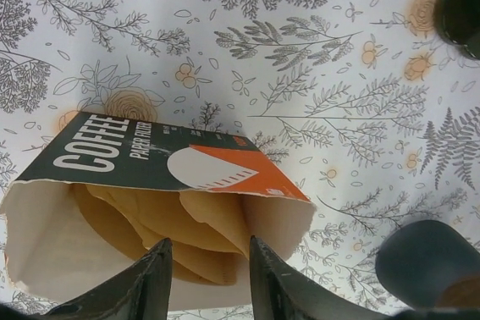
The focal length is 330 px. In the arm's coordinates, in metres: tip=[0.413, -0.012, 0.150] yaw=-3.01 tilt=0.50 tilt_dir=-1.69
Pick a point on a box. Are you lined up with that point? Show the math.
Box: pixel (151, 220)
Going straight down, the gripper lands at: (202, 222)
Offset right in the image ~ -0.027 m
Offset up in the image ~ -0.003 m
Image right, in the arm's axes = (cos(yaw), sin(yaw)) = (cos(-3.01), sin(-3.01)) = (-0.991, -0.131)
Image up, in the arm's axes = (-sin(yaw), cos(yaw)) = (0.131, -0.991)
Move = offset right * image right + offset up * image up = -0.027 * (-0.991, -0.131) + (-0.003) * (0.131, -0.991) = (0.026, 0.007) m
New position = tip + move = (0.413, -0.012) + (0.026, 0.007) = (0.439, -0.005) m
Distance to move = sqrt(0.026**2 + 0.007**2) = 0.027 m
Lined up (within 0.02 m)? 0.027 >= 0.02, so no
